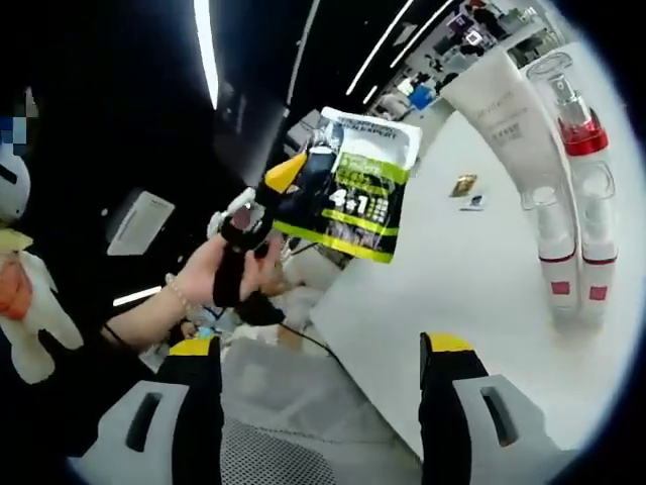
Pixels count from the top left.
**Question:** What's the depth of pixel (391, 363) in this frame? [centimetres]
**Answer:** about 23.0 cm

**Question:** What's the depth of pixel (316, 386) in this frame? [centimetres]
**Answer:** about 25.8 cm

**Question:** What's the depth of pixel (408, 371) in this frame? [centimetres]
**Answer:** about 19.7 cm

**Question:** What's the depth of pixel (356, 292) in this frame? [centimetres]
**Answer:** about 46.6 cm

